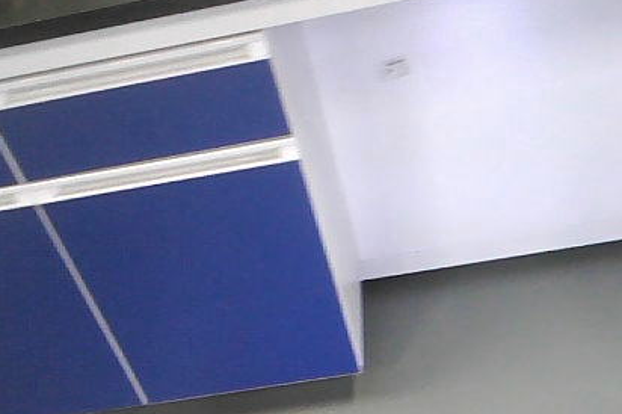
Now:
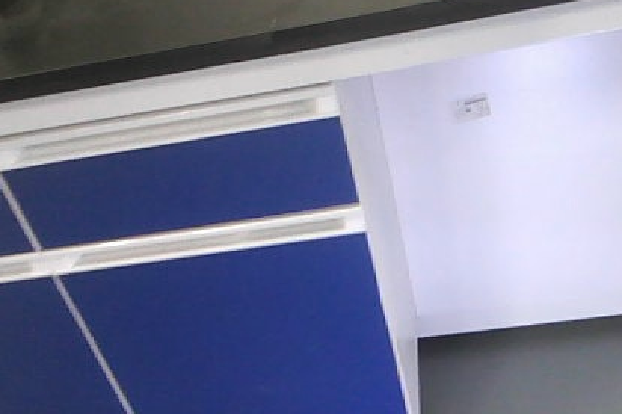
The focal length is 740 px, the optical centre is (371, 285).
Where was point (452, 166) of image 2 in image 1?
[382, 119]
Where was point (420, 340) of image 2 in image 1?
[363, 282]
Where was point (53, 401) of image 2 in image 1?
[36, 325]
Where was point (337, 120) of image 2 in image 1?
[269, 61]
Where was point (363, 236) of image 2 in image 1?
[297, 164]
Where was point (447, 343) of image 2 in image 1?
[388, 284]
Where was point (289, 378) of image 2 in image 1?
[241, 296]
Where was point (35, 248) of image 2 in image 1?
[20, 181]
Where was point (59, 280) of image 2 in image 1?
[41, 209]
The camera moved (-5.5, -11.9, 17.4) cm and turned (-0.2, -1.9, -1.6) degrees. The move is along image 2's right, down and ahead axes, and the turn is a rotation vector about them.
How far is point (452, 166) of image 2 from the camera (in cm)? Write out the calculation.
In image 1: (382, 119)
Lens distortion: small
With the camera's turn undone = (382, 119) rotated by (0.2, 1.9, 1.6) degrees = (411, 117)
Parallax in y = 117 - 166 = -49 px
Pixels from centre = 117 - 285 = -168 px
Depth = (focal length · move down - pixels from centre · move ahead) / parallax = (740 · (-11.9) - (-168) · 17.4) / (-49) = (-8806 - (-2923.2)) / (-49) = -5882.8 / (-49) = 120.1 cm
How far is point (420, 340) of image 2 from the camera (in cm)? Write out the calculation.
In image 1: (363, 282)
Lens distortion: small
With the camera's turn undone = (363, 282) rotated by (0.2, 1.9, 1.6) degrees = (388, 280)
Parallax in y = 280 - 340 = -60 px
Pixels from centre = 280 - 285 = -5 px
Depth = (focal length · move down - pixels from centre · move ahead) / parallax = (740 · (-11.9) - (-5) · 17.4) / (-60) = (-8806 - (-87)) / (-60) = -8719 / (-60) = 145.3 cm
